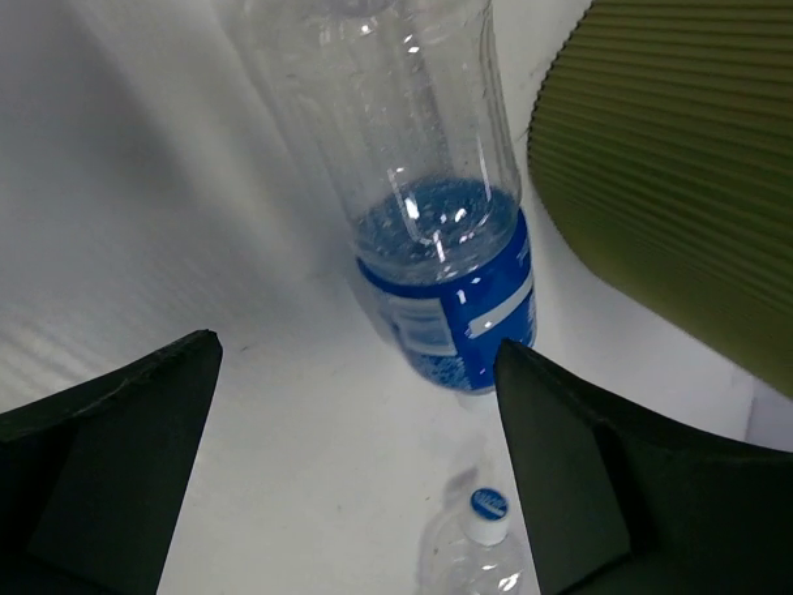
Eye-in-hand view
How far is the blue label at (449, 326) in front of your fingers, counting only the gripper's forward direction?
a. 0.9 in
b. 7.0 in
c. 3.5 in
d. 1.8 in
a.
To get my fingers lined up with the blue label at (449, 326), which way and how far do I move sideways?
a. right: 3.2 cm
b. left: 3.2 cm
a.
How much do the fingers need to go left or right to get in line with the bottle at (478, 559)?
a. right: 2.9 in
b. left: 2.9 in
a.
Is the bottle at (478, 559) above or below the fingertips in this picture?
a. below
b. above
a.
